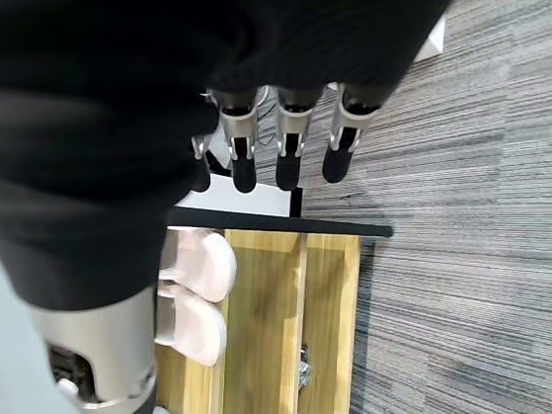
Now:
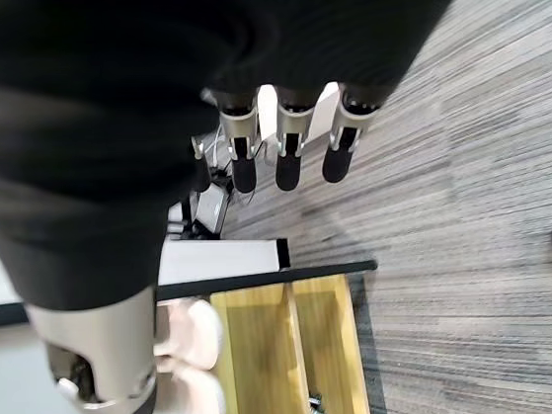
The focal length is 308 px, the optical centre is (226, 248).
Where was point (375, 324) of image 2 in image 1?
[376, 290]
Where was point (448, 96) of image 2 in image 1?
[521, 61]
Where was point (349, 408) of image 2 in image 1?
[332, 362]
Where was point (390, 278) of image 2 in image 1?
[403, 248]
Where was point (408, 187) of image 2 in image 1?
[449, 155]
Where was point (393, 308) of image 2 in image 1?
[398, 278]
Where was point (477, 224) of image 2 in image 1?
[512, 208]
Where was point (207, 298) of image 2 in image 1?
[222, 233]
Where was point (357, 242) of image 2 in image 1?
[378, 205]
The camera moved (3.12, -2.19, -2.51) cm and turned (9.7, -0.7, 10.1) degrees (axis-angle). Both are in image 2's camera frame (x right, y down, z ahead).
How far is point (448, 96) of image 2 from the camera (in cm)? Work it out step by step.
In image 1: (521, 61)
Lens distortion: too large to triangulate
Depth ≈ 58.8 cm
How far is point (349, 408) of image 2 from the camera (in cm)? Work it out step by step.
In image 1: (332, 362)
Lens distortion: small
Without the rotation = (332, 362) rotated by (-9.7, 0.7, -10.1) degrees = (369, 403)
Parallax in x = 369 - 349 = 20 px
Pixels from centre = 369 - 226 = 143 px
Depth = (focal length * move right - pixels from centre * move ahead) / parallax = (308 * 3.12 - 143 * (-2.51)) / 20 = (960.96 - (-358.93)) / 20 = 1319.89 / 20 = 66.0 cm
